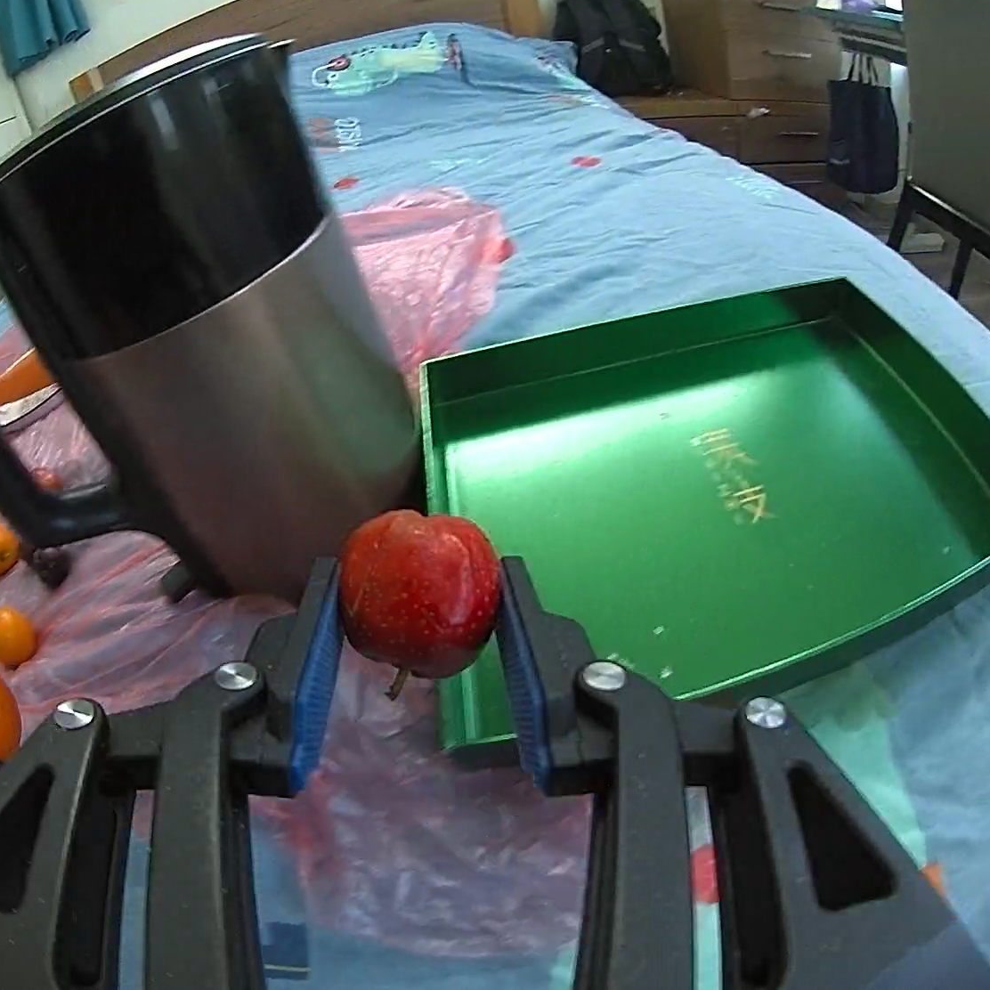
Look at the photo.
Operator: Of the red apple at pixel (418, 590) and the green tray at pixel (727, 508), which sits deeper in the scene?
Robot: the green tray
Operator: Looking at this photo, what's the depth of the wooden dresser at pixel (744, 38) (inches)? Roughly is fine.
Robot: Around 41 in.
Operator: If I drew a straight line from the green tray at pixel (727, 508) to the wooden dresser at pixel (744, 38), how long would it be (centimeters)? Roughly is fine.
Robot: My estimate is 162 cm.
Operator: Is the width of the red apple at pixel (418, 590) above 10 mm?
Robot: Yes.
